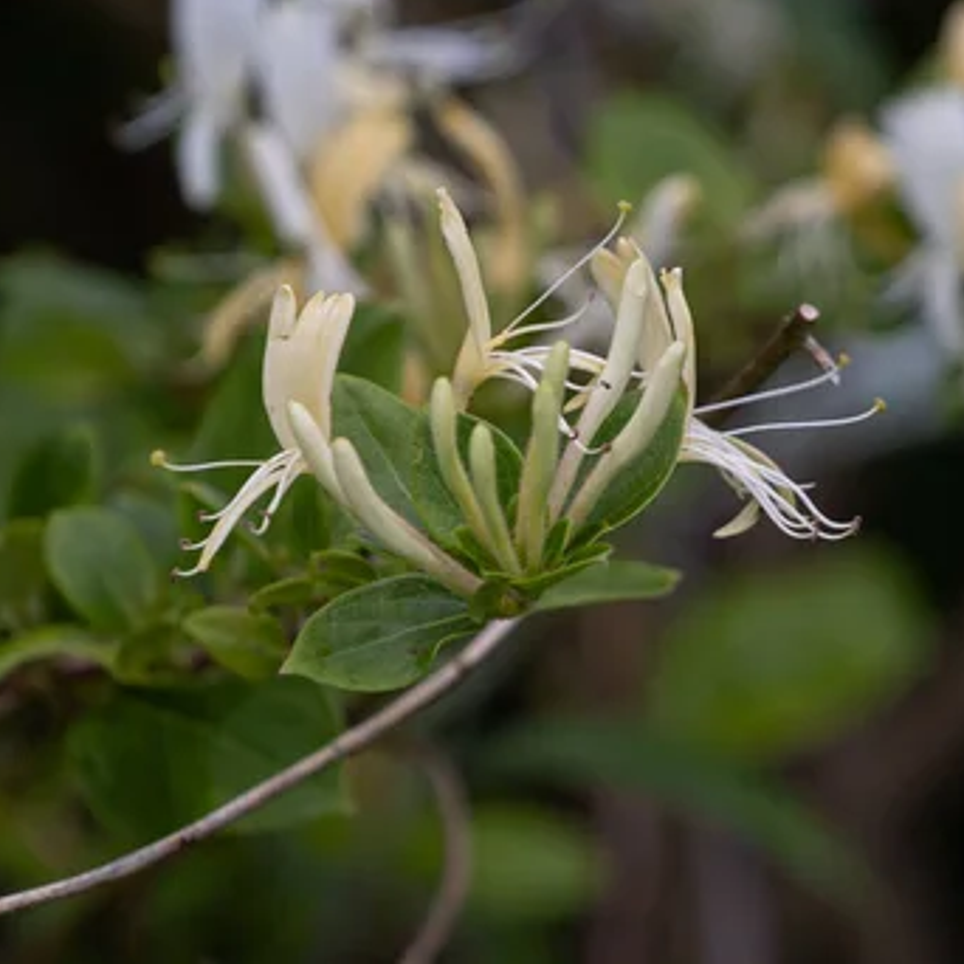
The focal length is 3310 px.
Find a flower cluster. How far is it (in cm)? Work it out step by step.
Location: (483, 466)
Endpoints: (162, 460), (878, 410)
Span in pixels = √((878 - 162)² + (460 - 410)²) = 718 px
Real span ≈ 5.7 cm
Depth = focal length × real span / span in pixels = 3310 × 5.7 / 718 = 26.3 cm
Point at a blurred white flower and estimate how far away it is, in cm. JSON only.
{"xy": [209, 46], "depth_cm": 37.8}
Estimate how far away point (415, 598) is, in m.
0.266
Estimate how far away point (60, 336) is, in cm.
40.3
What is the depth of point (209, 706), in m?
0.305
